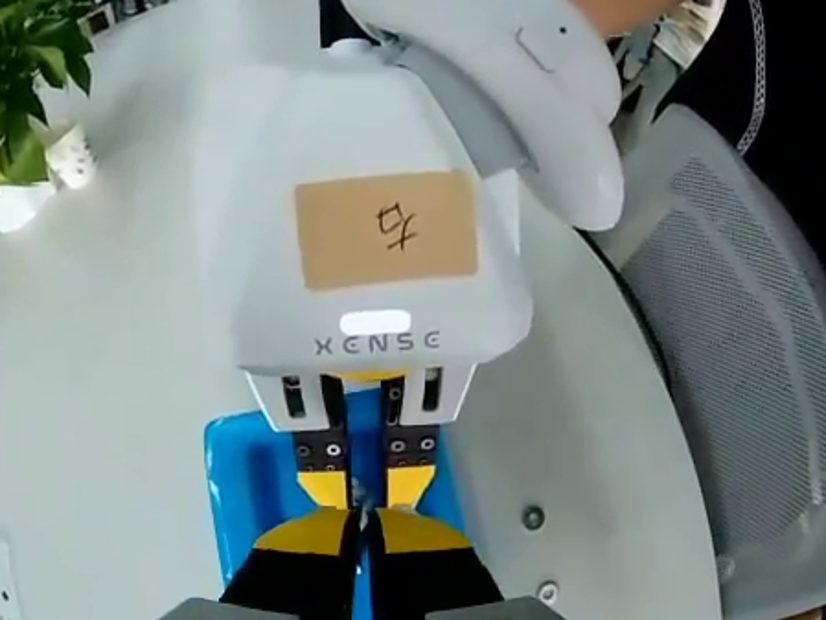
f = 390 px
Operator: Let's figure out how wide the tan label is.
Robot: Around 0.014 m, I'd say.
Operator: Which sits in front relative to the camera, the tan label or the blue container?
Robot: The tan label, I think.
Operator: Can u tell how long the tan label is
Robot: Probably 0.025 m.
